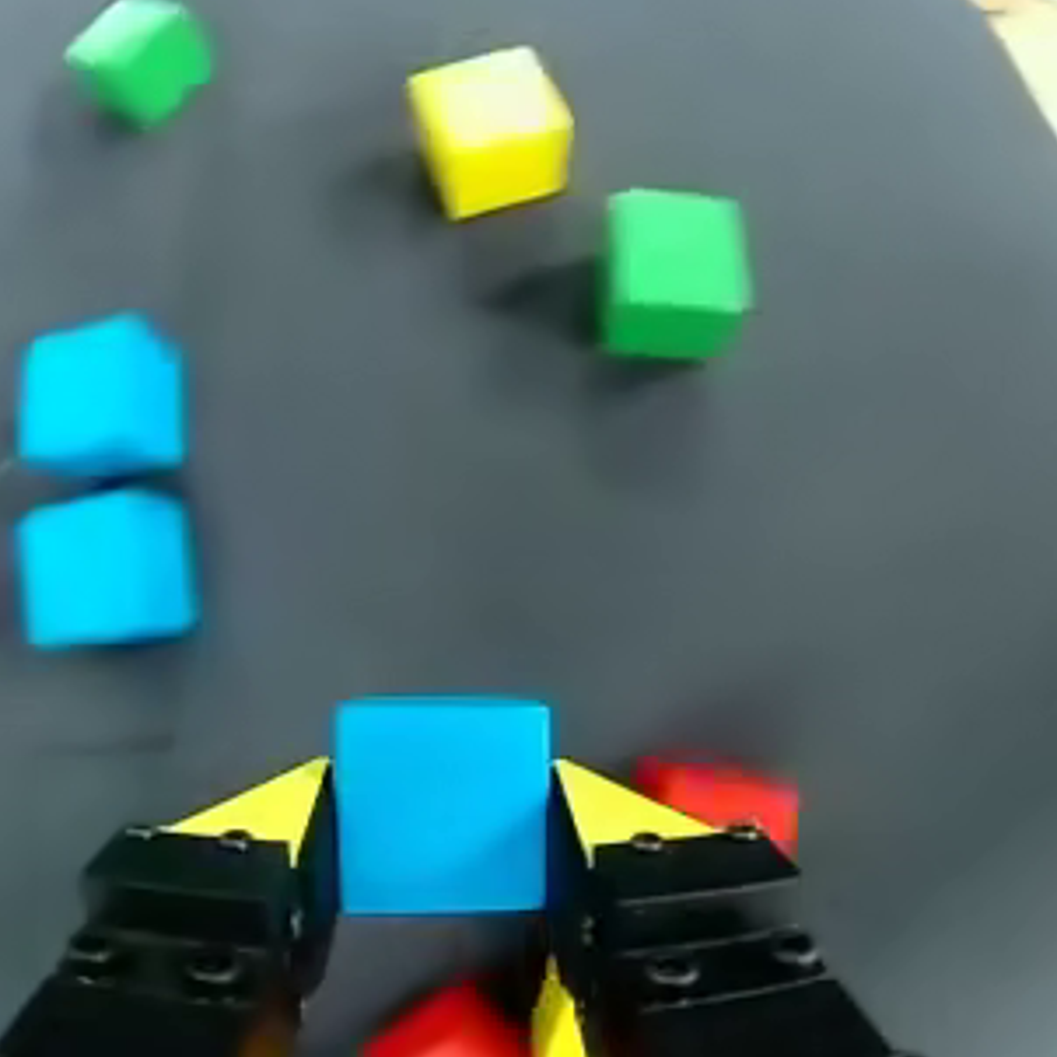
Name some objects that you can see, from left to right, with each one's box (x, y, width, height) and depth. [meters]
1. yellow cube: [406, 46, 168, 174]; 0.163 m
2. green cube: [602, 189, 150, 171]; 0.153 m
3. red cube: [634, 752, 164, 102]; 0.134 m

